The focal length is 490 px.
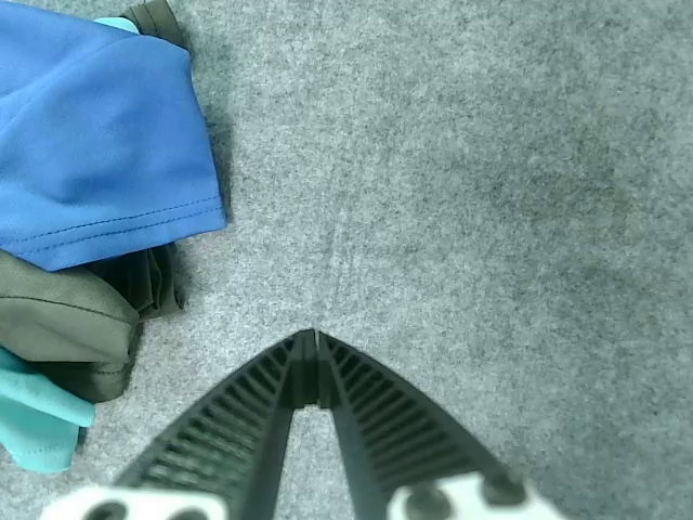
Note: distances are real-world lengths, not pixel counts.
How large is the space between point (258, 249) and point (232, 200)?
0.096 ft

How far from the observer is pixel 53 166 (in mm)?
213

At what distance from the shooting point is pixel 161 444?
9.0 cm

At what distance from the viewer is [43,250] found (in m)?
0.204

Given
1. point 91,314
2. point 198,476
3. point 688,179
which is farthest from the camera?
point 688,179

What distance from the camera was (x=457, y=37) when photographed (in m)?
0.247

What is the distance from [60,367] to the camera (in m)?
0.240

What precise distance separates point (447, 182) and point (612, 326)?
0.112m

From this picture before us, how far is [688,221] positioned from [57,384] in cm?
32.4

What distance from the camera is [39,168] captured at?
0.210 meters

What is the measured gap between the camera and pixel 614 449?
0.834 feet

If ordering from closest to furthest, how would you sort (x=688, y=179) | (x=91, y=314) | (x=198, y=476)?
(x=198, y=476)
(x=91, y=314)
(x=688, y=179)

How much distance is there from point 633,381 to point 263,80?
0.806 feet

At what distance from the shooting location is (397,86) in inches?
9.82

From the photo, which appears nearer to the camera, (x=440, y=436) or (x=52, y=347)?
(x=440, y=436)

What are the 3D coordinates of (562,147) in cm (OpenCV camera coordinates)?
(11.0, -5.7, 24.7)

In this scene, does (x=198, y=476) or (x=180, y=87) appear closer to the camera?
(x=198, y=476)

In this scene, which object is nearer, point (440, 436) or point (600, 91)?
point (440, 436)

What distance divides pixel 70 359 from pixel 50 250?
0.053 metres

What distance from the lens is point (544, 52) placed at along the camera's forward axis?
245mm

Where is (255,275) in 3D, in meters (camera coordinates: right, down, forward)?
(-0.048, 0.008, 0.261)

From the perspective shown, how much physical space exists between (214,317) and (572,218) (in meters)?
0.193

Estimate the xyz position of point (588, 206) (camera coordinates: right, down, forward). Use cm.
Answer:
(12.3, -2.7, 24.8)
